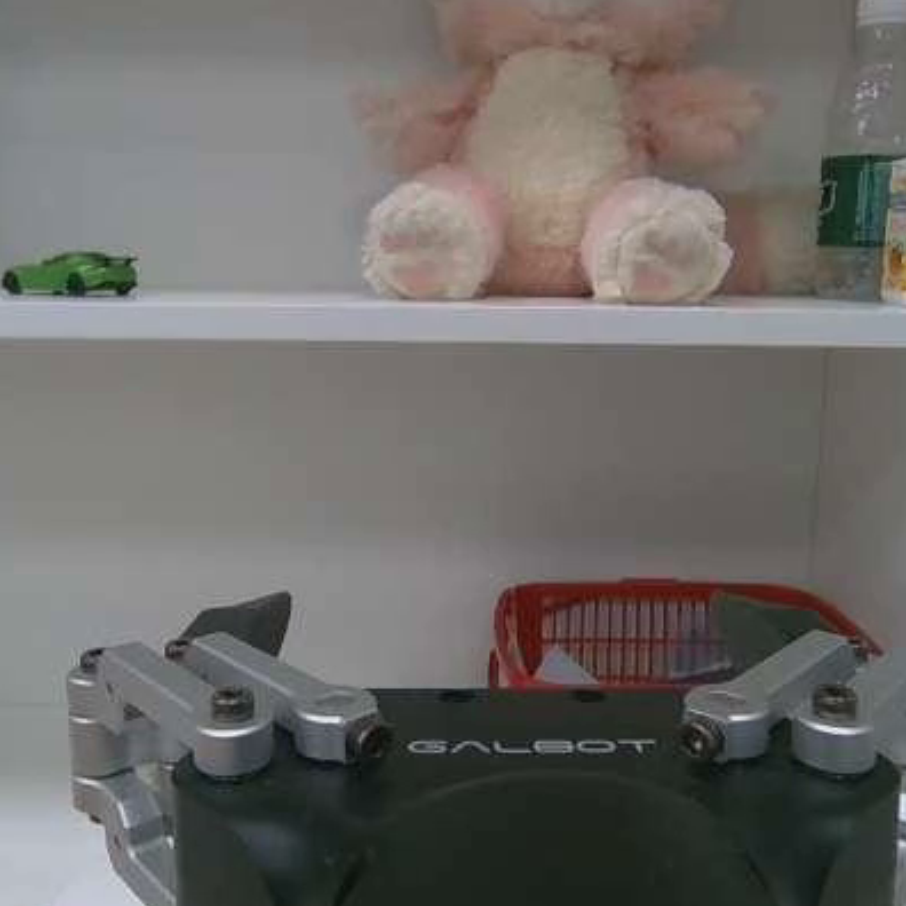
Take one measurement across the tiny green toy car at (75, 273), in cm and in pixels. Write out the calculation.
Actual size ≈ 7.6 cm
Edge pixels: (5, 273), (136, 273)
Size in pixels = 136 − 5 = 131 px
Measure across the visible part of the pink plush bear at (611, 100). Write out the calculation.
Actual size ≈ 23.1 cm
Edge pixels: (381, 96), (763, 103)
Size in pixels = √((763 − 381)² + (103 − 96)²) = 382 px
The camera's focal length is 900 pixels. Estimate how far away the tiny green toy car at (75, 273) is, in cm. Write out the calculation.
Depth = focal length × actual size ÷ size in pixels = 900 × 7.6 ÷ 131 = 52.2 cm
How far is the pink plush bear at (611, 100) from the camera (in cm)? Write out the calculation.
Depth = focal length × actual size ÷ size in pixels = 900 × 23.1 ÷ 382 = 54.4 cm
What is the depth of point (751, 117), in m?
0.529
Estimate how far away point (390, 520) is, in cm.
70.9
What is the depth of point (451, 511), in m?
0.707
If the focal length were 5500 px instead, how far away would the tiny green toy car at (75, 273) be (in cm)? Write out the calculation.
Depth = focal length × actual size ÷ size in pixels = 5500 × 7.6 ÷ 131 = 319.1 cm
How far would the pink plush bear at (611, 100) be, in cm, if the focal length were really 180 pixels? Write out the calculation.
Depth = focal length × actual size ÷ size in pixels = 180 × 23.1 ÷ 382 = 10.9 cm
